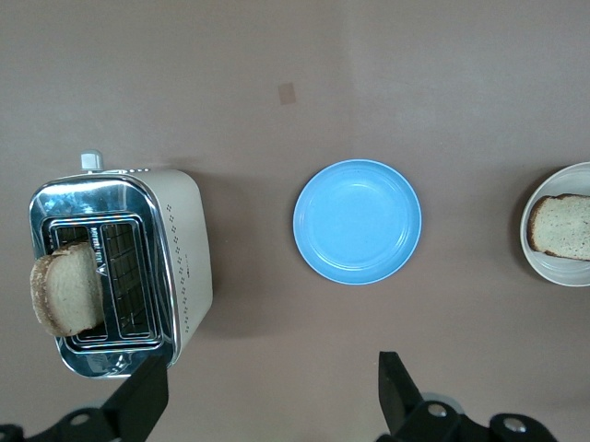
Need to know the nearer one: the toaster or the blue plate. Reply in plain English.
It looks like the toaster is nearer.
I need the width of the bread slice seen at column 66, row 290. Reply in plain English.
My estimate is 7.5 cm.
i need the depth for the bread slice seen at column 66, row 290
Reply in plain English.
The depth is 38.8 cm.
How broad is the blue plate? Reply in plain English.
About 19.9 cm.
